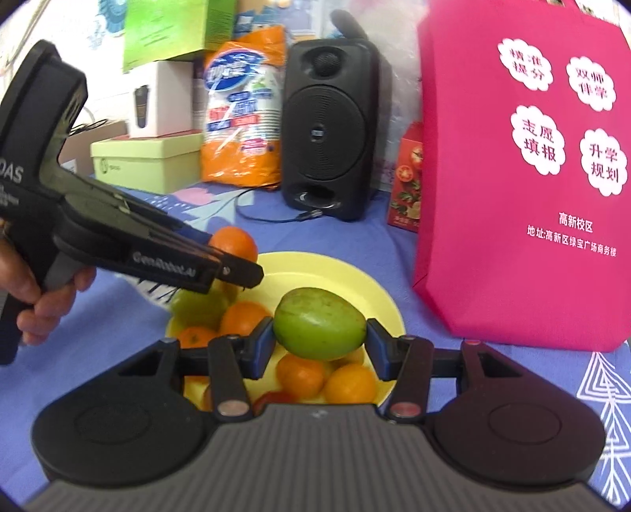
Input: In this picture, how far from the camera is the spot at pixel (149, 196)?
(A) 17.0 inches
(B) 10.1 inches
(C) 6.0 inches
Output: (A) 17.0 inches
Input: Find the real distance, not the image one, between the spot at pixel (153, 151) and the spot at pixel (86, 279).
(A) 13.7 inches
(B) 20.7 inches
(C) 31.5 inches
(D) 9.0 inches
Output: (A) 13.7 inches
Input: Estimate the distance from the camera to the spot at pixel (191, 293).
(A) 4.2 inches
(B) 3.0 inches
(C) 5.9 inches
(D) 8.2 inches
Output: (D) 8.2 inches
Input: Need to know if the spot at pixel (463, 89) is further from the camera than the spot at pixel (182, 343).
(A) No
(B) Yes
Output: (B) Yes
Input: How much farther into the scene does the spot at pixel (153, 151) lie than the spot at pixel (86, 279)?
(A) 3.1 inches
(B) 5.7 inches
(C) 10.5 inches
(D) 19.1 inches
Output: (C) 10.5 inches
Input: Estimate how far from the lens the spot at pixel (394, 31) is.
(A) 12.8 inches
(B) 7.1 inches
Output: (A) 12.8 inches
